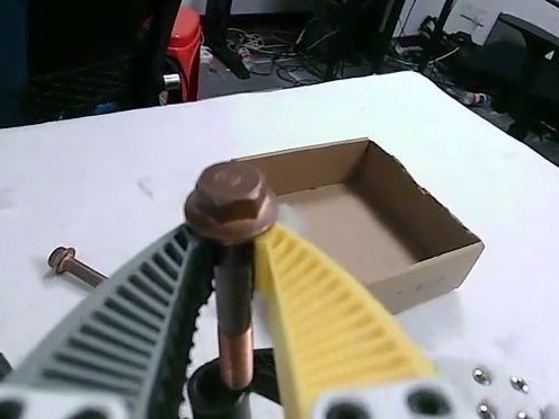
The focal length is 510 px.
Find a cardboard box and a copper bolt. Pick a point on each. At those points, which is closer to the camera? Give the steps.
Cardboard box: at (364, 211), depth ≈ 47.0 cm
Copper bolt: at (231, 207), depth ≈ 10.8 cm
Depths: 10.8 < 47.0
Answer: copper bolt
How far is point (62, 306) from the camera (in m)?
0.334
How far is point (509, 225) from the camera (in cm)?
50.1
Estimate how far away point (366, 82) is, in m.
0.720
